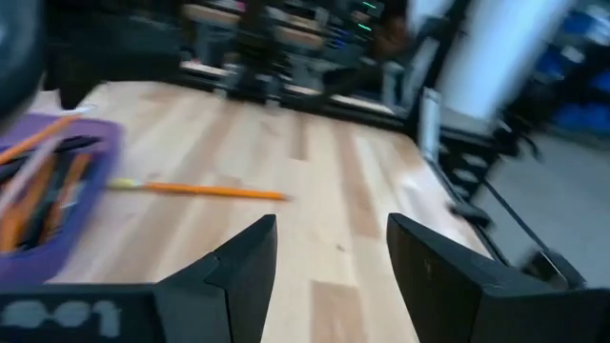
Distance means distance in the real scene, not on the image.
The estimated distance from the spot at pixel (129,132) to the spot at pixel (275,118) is 10.4 inches.
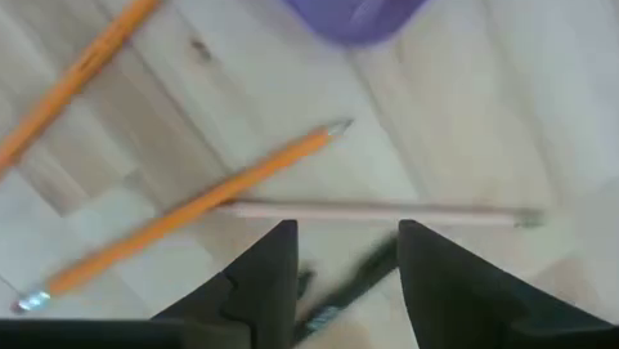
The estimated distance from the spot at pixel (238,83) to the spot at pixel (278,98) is 0.8 inches.
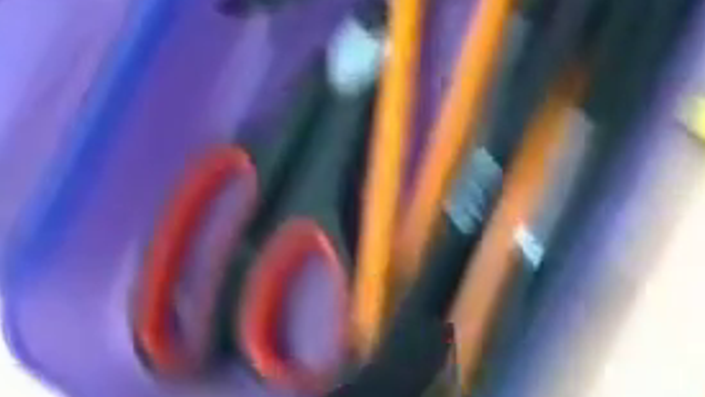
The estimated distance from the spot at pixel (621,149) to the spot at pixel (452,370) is 4.6 inches.
